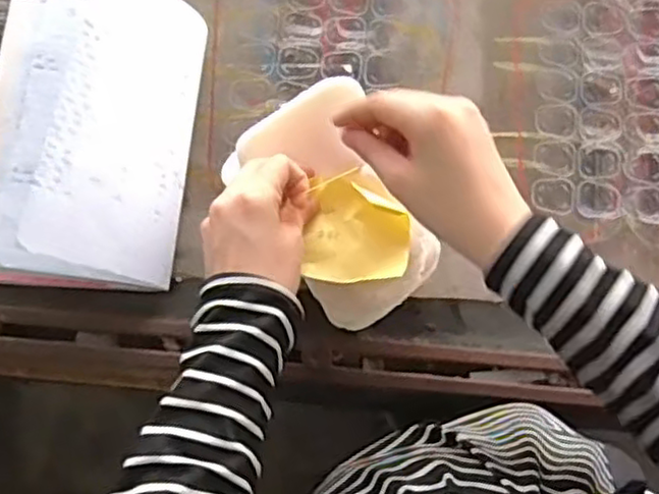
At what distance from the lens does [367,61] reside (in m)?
0.709

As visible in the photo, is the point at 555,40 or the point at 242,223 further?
the point at 555,40

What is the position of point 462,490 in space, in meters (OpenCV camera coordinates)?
(0.078, 0.143, 0.424)

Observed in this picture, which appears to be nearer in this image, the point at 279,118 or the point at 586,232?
the point at 279,118

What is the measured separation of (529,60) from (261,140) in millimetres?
328

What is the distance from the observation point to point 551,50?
0.701 m

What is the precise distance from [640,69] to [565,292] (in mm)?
399

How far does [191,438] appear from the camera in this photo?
0.400m

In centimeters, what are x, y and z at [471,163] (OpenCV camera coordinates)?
(7.9, -4.7, 40.1)

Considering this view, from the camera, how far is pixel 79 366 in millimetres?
677

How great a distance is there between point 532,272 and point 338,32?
1.299 ft

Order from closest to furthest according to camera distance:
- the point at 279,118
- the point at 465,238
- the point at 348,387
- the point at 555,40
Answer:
the point at 465,238, the point at 279,118, the point at 348,387, the point at 555,40

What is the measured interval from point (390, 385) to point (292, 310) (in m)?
0.211

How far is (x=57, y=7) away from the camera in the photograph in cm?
65.0

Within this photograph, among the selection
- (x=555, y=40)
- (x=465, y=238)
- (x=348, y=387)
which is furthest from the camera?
(x=555, y=40)

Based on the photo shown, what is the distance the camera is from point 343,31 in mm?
713

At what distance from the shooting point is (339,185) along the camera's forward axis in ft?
1.667

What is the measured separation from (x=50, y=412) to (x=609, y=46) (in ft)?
3.735

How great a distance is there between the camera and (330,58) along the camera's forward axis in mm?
709

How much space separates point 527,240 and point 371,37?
37.3 centimetres

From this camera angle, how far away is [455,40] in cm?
71.0

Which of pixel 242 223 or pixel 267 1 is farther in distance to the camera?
pixel 267 1

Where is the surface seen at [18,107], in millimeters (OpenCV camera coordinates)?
(-270, -122, 636)
